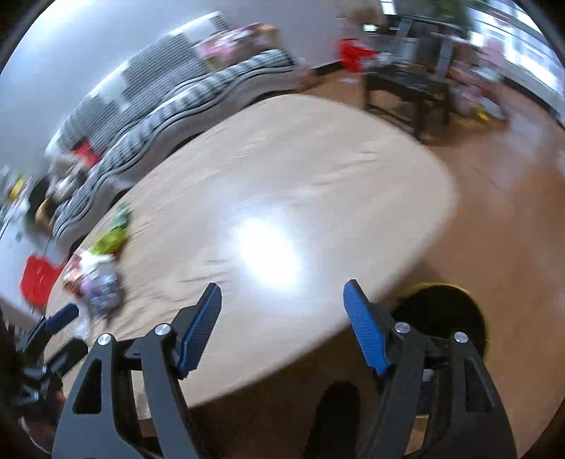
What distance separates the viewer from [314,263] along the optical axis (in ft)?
0.69

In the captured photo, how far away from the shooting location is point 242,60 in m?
0.86

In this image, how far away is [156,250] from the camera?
300 millimetres

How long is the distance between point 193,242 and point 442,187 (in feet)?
1.09

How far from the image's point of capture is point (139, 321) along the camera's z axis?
0.773 ft

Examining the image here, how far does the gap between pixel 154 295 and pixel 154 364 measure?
24.5 cm

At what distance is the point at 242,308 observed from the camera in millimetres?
207

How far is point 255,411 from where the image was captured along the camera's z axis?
1.554 ft

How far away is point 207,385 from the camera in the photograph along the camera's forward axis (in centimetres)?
16.8

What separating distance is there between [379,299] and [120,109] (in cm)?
160.8

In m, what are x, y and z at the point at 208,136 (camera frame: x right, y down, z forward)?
(-0.182, -0.232, 0.470)

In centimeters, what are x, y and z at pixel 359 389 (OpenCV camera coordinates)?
(20.4, 42.3, 44.2)

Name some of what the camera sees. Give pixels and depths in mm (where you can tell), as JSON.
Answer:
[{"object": "wooden floor", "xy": [512, 211]}, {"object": "dark stool", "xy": [405, 88], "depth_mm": 711}]

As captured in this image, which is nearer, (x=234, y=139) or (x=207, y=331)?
(x=207, y=331)

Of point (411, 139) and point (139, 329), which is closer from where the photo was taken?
point (139, 329)

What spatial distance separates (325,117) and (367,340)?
38.1 centimetres

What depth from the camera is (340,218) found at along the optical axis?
0.23 m
